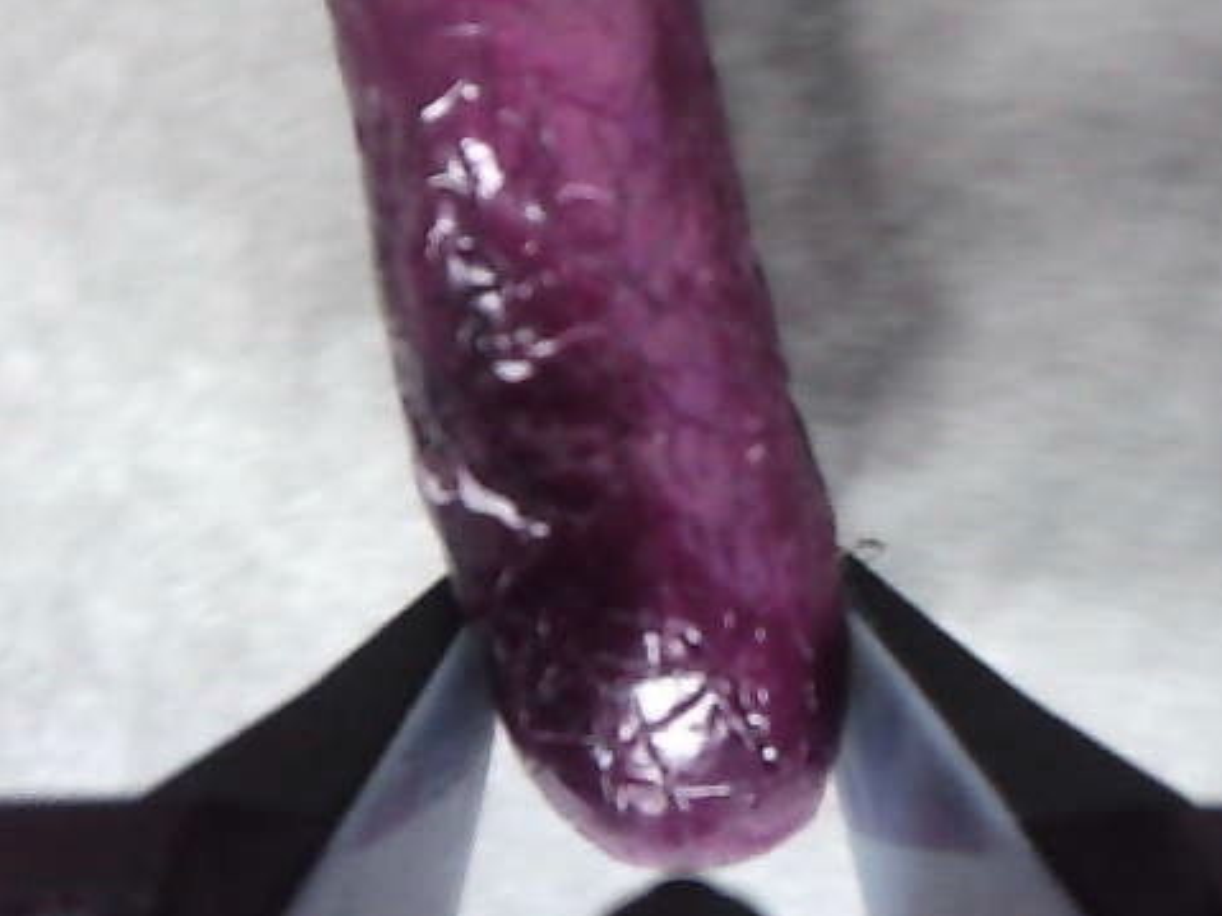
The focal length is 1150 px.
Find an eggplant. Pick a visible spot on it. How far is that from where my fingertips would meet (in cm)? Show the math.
Where the fingertips would meet: pixel (667, 581), depth ≈ 13.4 cm
Eggplant: pixel (582, 312), depth ≈ 9.1 cm
Forward = object depth − fingertip depth = 9.1 − 13.4 = -4.3 cm
Right of the fingertips ≈ -0.7 cm
Down from the fingertips ≈ -3.0 cm
Distance = √(forward² + right² + down²) = √((-4.3)² + (-0.7)² + (-3.0)²) = 5.3 cm
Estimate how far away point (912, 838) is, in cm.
5.7
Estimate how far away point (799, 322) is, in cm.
13.3
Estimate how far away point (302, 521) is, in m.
0.154
